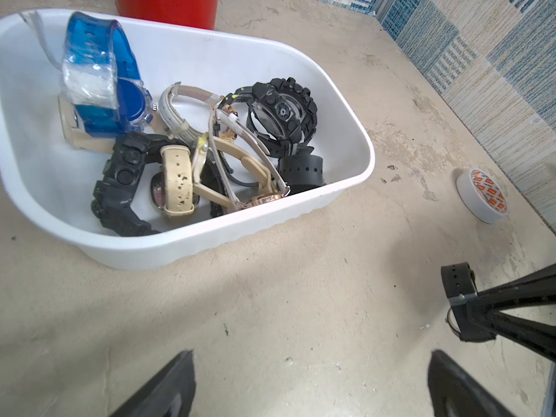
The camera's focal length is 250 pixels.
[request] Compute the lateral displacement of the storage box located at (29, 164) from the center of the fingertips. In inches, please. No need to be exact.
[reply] 5 inches to the left
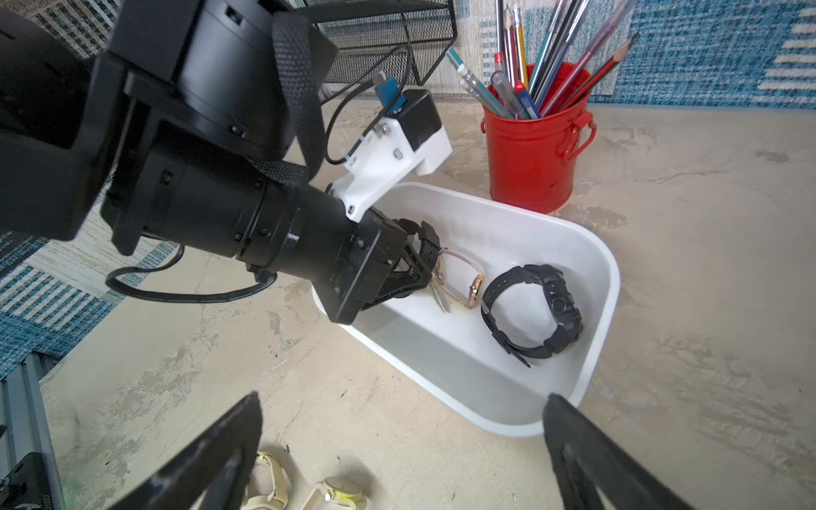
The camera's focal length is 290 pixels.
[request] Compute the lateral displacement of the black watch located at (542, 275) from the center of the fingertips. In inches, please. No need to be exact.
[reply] 5 inches to the right
